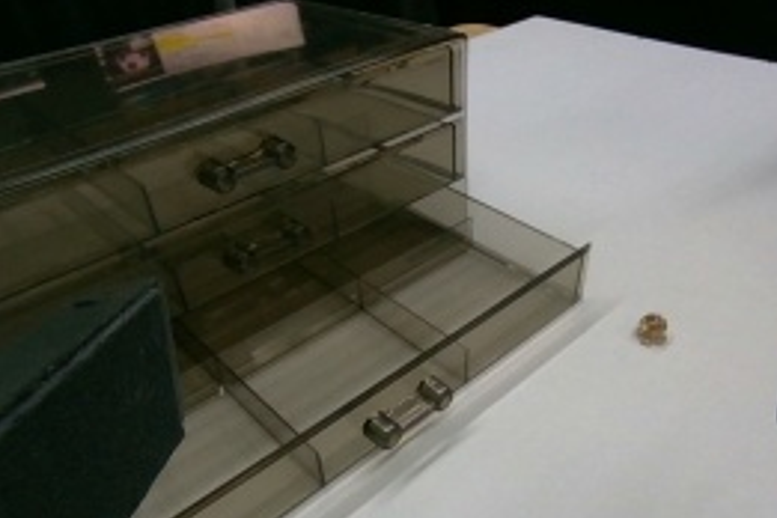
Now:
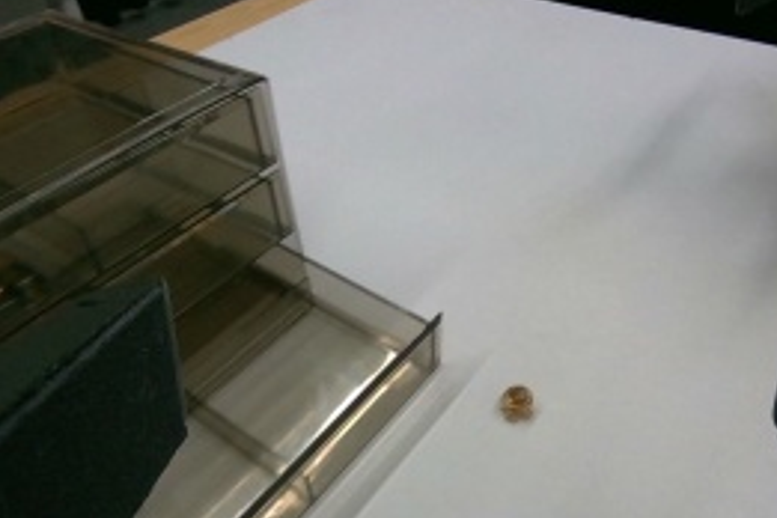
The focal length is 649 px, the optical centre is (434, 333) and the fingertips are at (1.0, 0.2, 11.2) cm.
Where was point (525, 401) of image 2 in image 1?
[659, 327]
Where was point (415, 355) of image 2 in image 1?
[562, 278]
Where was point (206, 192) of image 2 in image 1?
[388, 130]
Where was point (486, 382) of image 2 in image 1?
[623, 315]
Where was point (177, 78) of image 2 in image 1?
[382, 33]
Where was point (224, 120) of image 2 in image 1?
[425, 65]
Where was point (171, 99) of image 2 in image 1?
[377, 46]
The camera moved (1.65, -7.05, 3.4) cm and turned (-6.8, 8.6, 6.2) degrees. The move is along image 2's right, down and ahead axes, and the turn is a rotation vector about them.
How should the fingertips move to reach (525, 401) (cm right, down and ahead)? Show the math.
Same point in image 1: (659, 327)
Lens distortion: small
With the camera's turn undone = (659, 327) rotated by (6.8, -8.6, -6.2) degrees = (550, 233)
Shift in y = 233 - 401 = -168 px
Pixels from centre = 233 - 333 = -100 px
Depth = (focal length * move down - pixels from centre * move ahead) / shift = (649 * (-7.05) - (-100) * 3.4) / (-168) = (-4575.45 - (-340)) / (-168) = -4235.45 / (-168) = 25.2 cm
Right of the camera = (x - centre x) * depth / focal length = (525 - 434) * 25.2 / 649 = 3.5 cm
Down from the camera = (y - centre y) * depth / focal length = (401 - 333) * 25.2 / 649 = 2.6 cm
From the fingertips = (right, down, depth) - fingertips = (3.5, 2.6, 25.2) - (1.0, 0.2, 11.2) = (2.5, 2.4, 14.0) cm
If I closed now, would that point be between the fingertips? no
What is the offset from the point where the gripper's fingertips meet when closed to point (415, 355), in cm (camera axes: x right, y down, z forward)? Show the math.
Same point in image 1: (562, 278)
Lens distortion: small
With the camera's turn undone = (562, 278) rotated by (6.8, -8.6, -6.2) degrees = (454, 193)
Shift in y = 193 - 355 = -162 px
Pixels from centre = 193 - 333 = -140 px
Depth = (focal length * move down - pixels from centre * move ahead) / shift = (649 * (-7.05) - (-140) * 3.4) / (-162) = (-4575.45 - (-476)) / (-162) = -4099.45 / (-162) = 25.3 cm
Right of the camera = (x - centre x) * depth / focal length = (415 - 434) * 25.3 / 649 = -0.7 cm
Down from the camera = (y - centre y) * depth / focal length = (355 - 333) * 25.3 / 649 = 0.9 cm
From the fingertips = (right, down, depth) - fingertips = (-0.7, 0.9, 25.3) - (1.0, 0.2, 11.2) = (-1.7, 0.7, 14.1) cm
If I closed now, would that point be between the fingertips? no
